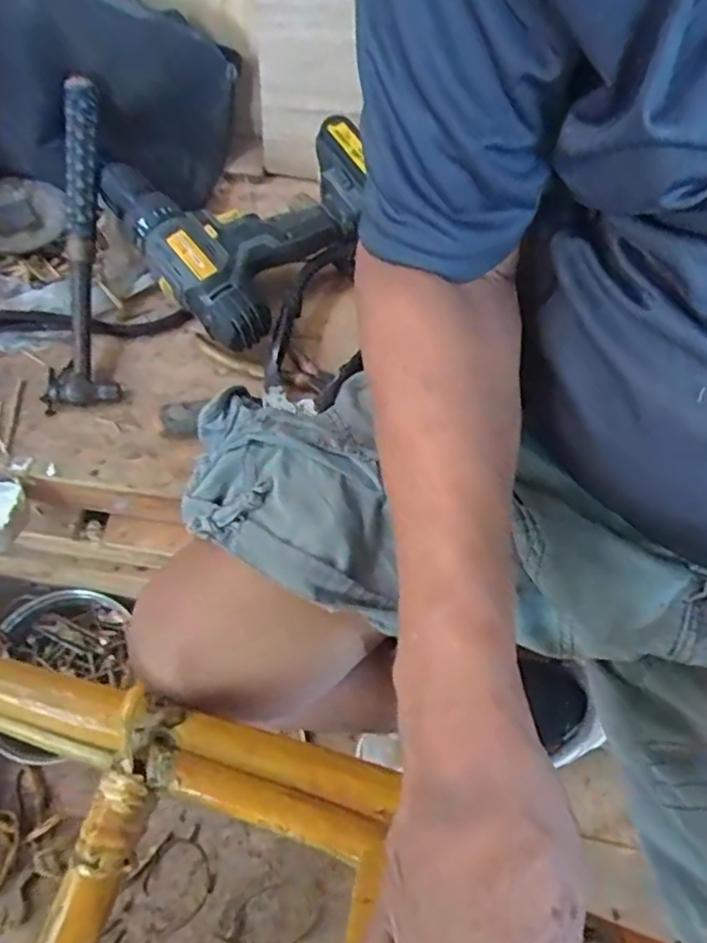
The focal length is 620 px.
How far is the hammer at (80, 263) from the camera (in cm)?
53.3
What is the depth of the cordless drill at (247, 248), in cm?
54.4
